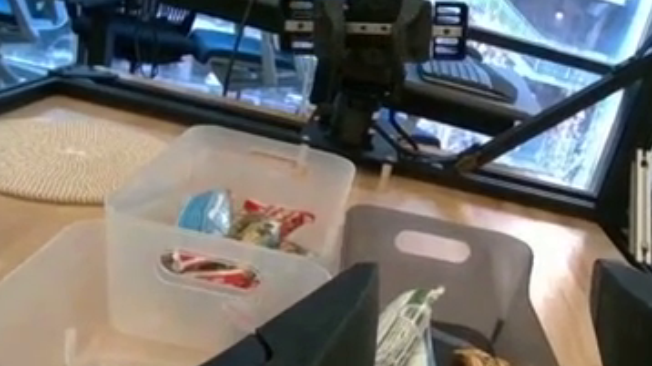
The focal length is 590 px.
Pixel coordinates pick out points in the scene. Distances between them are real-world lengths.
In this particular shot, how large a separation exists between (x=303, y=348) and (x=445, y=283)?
39.1 cm

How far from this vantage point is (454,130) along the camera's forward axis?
43.05 inches

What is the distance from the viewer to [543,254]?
62.7 cm

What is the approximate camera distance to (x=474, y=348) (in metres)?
0.408

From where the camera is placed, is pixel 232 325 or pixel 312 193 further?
pixel 312 193

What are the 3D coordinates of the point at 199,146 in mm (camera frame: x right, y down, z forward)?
(-106, -31, 527)

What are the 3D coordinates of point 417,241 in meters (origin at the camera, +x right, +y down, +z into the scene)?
(0.070, 0.044, 0.440)

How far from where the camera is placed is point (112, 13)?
2606 millimetres

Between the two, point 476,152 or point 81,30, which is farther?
point 81,30

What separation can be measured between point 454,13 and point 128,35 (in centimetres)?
240.3

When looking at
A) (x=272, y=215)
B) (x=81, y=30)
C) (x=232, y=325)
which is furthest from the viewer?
(x=81, y=30)

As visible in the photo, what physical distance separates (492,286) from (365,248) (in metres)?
0.102

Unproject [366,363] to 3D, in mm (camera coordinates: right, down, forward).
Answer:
(7, 28, 93)

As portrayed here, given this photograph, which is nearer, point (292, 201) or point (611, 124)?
point (292, 201)

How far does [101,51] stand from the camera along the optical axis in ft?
8.824

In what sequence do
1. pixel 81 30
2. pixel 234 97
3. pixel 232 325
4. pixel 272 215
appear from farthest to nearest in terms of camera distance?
pixel 81 30 → pixel 234 97 → pixel 272 215 → pixel 232 325

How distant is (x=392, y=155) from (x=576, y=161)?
26.0 centimetres

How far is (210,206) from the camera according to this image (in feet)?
1.570

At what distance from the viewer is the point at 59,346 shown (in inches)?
13.41

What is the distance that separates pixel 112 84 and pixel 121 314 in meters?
0.537

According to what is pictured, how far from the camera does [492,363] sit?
1.253ft

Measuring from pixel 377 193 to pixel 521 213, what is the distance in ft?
0.638

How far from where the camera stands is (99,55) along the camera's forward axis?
2695 mm
